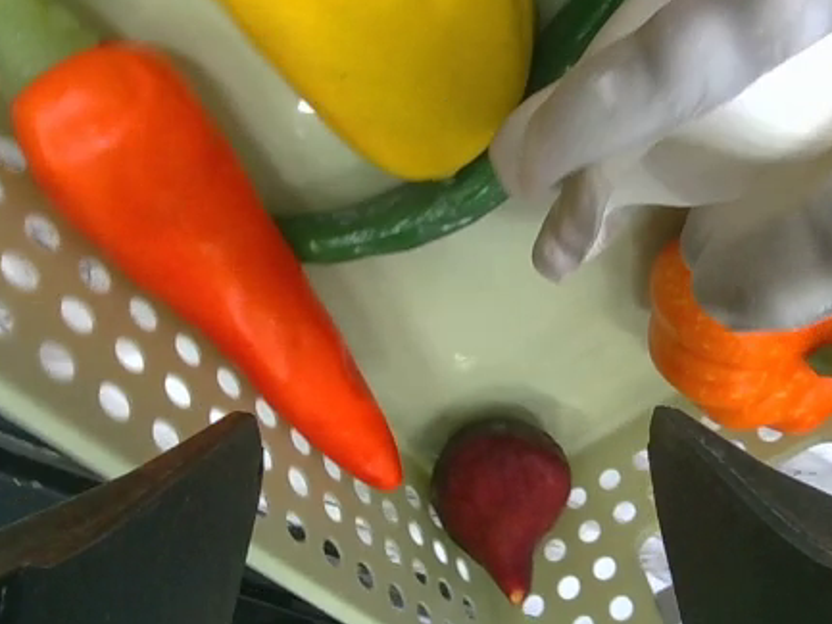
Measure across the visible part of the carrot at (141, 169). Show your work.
True size ≈ 3.9 cm
Endpoints: (71, 224), (210, 117)
Size in pixels = √((210 − 71)² + (224 − 117)²) = 175 px
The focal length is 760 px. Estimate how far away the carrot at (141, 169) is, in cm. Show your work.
Depth = focal length × true size / size in pixels = 760 × 3.9 / 175 = 16.9 cm
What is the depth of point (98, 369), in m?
0.164
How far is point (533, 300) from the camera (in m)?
0.253
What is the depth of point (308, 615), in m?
0.328
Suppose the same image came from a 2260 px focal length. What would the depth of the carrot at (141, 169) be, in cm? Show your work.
Depth = focal length × true size / size in pixels = 2260 × 3.9 / 175 = 50.4 cm
